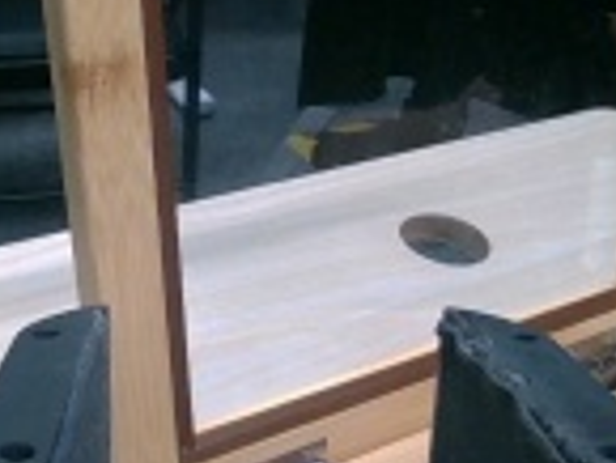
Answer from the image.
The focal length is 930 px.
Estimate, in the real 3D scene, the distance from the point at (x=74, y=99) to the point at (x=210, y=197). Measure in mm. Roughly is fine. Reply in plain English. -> They're about 48 millimetres apart.
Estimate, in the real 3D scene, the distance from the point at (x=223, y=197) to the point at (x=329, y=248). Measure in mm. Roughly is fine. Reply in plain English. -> They're about 40 millimetres apart.
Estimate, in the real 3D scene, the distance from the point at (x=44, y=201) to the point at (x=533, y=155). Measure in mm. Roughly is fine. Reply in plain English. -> They're about 1414 millimetres apart.
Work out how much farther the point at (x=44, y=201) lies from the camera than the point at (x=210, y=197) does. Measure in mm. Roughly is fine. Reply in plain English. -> 1378 millimetres farther.
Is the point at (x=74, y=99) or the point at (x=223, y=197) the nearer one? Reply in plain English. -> The point at (x=74, y=99) is in front.
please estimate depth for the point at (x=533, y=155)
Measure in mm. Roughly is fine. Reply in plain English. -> 303 millimetres, roughly.
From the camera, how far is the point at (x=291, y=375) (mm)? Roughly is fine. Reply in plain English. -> Close to 262 millimetres.
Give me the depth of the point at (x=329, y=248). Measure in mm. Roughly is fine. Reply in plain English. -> 261 millimetres from the camera.
